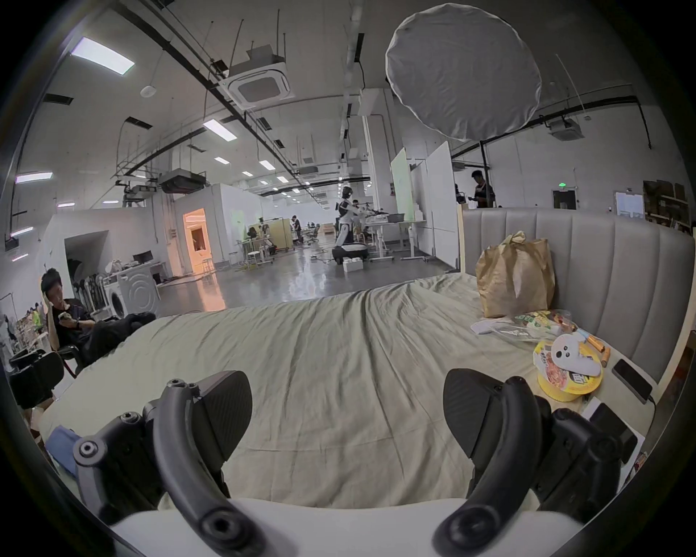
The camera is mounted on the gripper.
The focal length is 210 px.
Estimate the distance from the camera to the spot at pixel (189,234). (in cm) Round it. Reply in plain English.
Somewhere near 576 cm.
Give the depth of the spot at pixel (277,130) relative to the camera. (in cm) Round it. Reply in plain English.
548 cm or so.
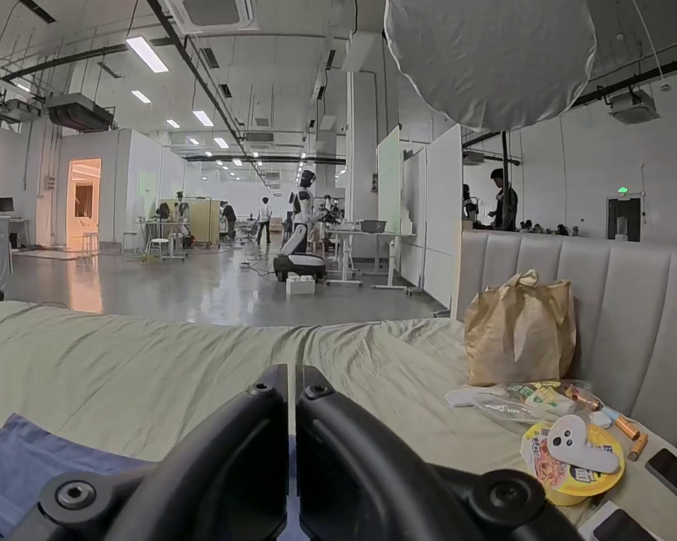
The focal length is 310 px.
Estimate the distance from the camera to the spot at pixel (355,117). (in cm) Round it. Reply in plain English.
Somewhere near 574 cm.
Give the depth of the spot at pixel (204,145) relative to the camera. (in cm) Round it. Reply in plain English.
681 cm or so.
